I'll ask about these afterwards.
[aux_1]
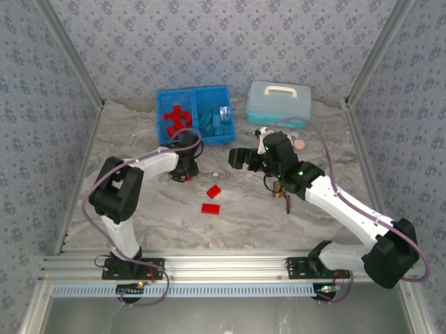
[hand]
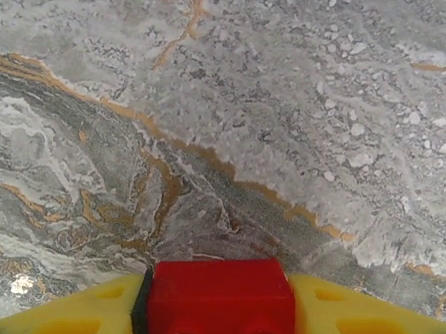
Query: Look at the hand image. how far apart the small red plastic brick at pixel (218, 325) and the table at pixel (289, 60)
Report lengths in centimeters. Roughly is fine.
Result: 6 centimetres
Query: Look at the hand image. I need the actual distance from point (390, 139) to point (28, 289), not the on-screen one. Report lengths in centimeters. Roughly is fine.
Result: 10 centimetres
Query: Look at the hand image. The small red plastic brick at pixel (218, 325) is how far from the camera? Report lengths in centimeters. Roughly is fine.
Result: 8 centimetres
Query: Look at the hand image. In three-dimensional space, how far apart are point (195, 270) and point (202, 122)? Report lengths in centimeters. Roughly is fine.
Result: 4 centimetres
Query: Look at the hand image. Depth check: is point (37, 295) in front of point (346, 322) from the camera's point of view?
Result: no
